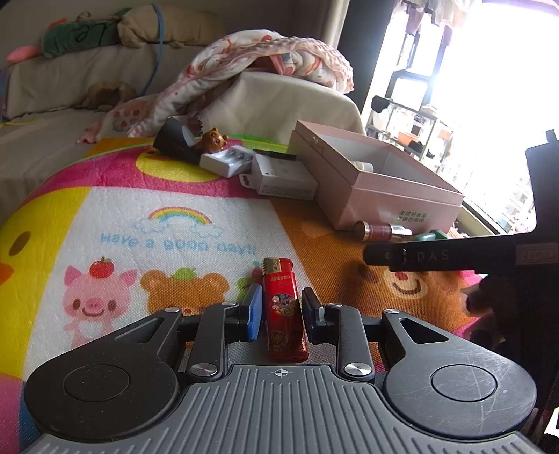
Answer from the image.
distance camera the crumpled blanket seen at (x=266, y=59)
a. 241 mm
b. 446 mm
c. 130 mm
b
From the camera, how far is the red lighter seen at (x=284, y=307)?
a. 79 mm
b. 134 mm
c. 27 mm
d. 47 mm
b
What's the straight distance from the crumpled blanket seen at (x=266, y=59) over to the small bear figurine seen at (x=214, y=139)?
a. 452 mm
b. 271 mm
b
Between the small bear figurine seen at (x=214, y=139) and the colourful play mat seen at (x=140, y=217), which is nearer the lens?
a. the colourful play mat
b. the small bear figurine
a
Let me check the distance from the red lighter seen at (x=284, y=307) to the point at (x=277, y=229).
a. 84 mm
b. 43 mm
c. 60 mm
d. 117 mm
d
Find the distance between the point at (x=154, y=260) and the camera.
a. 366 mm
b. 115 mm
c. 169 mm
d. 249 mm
c
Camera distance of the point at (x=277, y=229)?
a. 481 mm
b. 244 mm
b
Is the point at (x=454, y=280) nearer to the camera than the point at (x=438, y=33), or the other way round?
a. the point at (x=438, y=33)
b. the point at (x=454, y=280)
b
